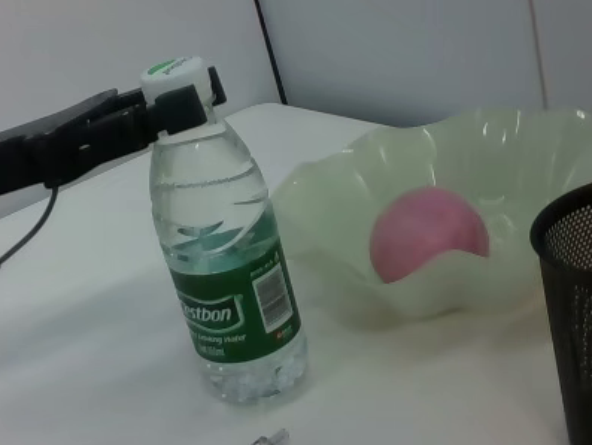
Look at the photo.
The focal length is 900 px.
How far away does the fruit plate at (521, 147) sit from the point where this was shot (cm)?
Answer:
About 59.2 cm.
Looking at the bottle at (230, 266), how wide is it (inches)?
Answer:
It measures about 2.3 in.
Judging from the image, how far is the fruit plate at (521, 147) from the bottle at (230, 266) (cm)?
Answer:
My estimate is 25.5 cm.
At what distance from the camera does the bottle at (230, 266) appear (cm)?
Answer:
Its depth is about 43.6 cm.
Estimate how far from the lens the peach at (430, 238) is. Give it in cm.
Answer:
I'd estimate 49.2 cm.
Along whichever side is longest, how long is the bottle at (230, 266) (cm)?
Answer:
My estimate is 17.7 cm.
